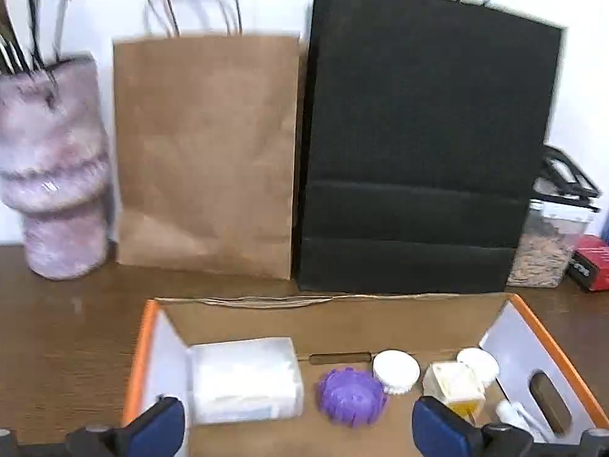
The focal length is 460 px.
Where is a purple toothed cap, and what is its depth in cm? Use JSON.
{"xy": [351, 396], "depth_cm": 36.2}
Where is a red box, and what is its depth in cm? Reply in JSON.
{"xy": [595, 267], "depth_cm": 54.2}
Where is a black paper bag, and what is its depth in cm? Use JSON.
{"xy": [427, 108], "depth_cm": 41.5}
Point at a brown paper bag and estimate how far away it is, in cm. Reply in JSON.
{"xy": [204, 105], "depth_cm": 44.8}
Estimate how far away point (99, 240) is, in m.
0.515
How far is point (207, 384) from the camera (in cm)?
34.1
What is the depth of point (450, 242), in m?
0.496
